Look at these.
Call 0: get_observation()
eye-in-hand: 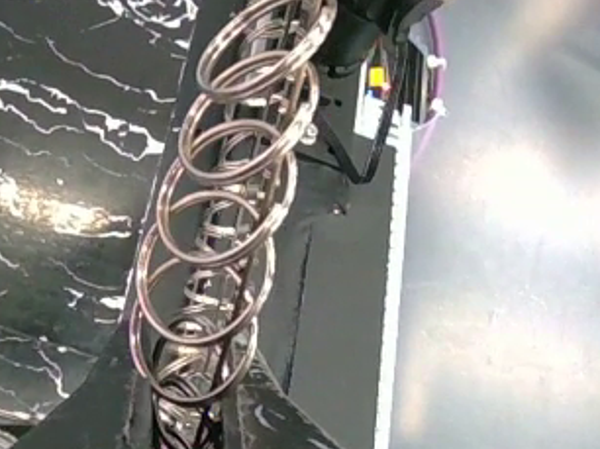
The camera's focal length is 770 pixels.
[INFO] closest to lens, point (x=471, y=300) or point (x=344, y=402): point (x=344, y=402)
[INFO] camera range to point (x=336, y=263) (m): 0.486
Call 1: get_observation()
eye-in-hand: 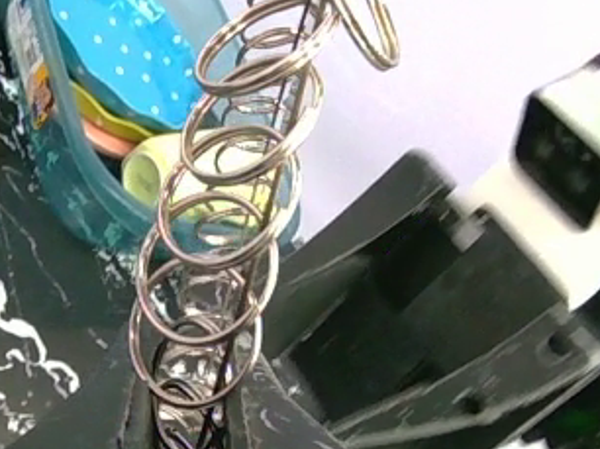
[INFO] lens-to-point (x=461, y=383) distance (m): 0.253
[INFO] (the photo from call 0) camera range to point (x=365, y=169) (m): 0.521
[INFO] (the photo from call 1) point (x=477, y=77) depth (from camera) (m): 0.783
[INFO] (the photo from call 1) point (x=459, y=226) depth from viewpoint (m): 0.289
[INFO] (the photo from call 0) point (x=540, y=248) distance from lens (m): 0.580
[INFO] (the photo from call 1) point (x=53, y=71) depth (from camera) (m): 0.532
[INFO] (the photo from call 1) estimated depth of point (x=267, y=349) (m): 0.295
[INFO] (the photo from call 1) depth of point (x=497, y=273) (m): 0.278
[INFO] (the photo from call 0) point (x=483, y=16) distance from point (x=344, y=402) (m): 0.371
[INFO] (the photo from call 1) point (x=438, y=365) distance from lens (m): 0.284
